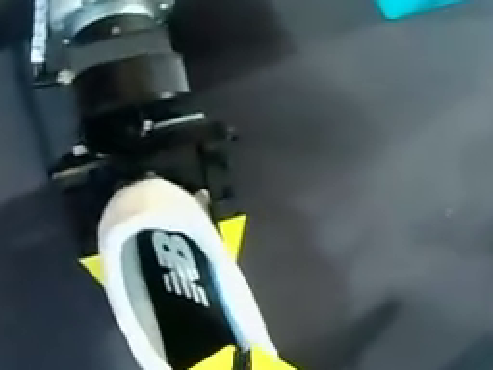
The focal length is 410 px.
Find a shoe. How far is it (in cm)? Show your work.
Location: (180, 293)
Edge pixels: (110, 306), (231, 257)
Apparent size = sqrt((231 - 110)^2 + (306 - 257)^2) = 131 px
Real size ≈ 8.3 cm
Distance = focal length * real size / apparent size = 410 * 8.3 / 131 = 26.0 cm
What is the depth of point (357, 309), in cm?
34.5
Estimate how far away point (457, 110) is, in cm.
37.2
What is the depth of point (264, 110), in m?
0.342
